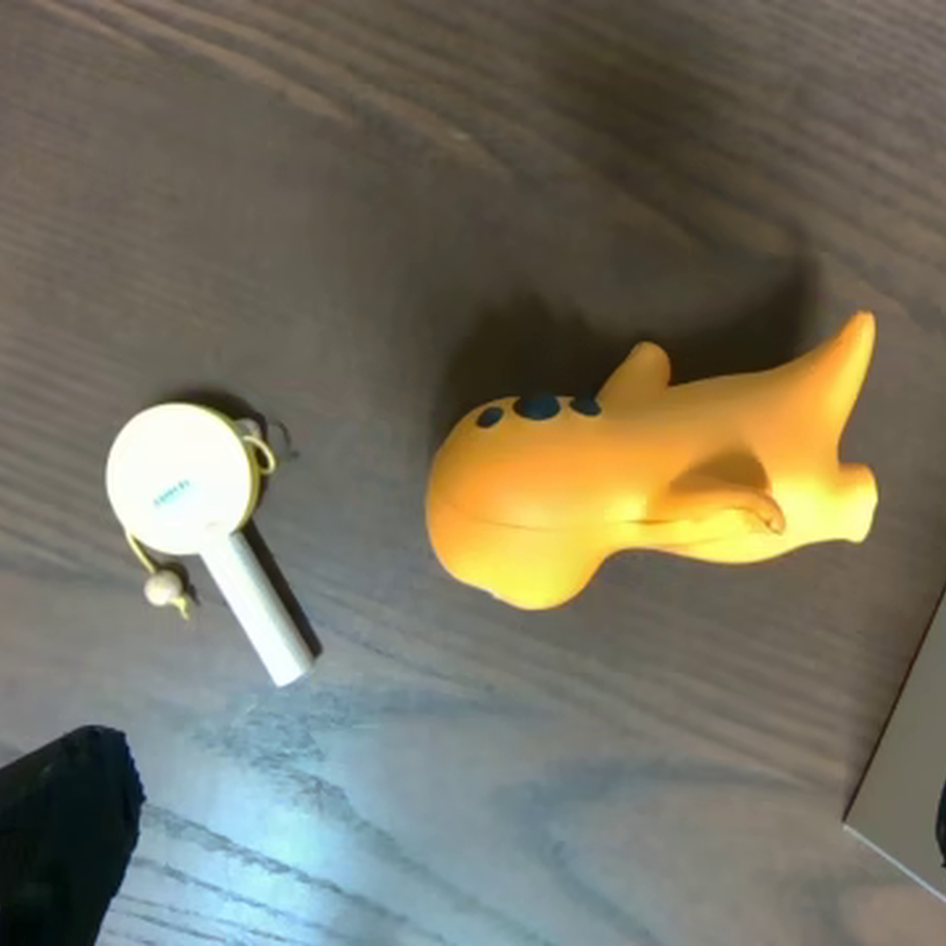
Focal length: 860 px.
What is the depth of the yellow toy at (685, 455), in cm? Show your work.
Physical size ~ 13.1 cm
Edge pixels: (427, 511), (846, 421)
Apparent size = sqrt((846 - 427)**2 + (511 - 421)**2) = 429 px
Depth = focal length * physical size / apparent size = 860 * 13.1 / 429 = 26.3 cm
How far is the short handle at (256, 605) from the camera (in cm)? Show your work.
Physical size ~ 5.2 cm
Edge pixels: (220, 542), (297, 676)
Apparent size = sqrt((297 - 220)**2 + (676 - 542)**2) = 155 px
Depth = focal length * physical size / apparent size = 860 * 5.2 / 155 = 28.9 cm
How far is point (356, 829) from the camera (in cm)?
29.6
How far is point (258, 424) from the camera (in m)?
0.300
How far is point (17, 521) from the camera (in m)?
0.289
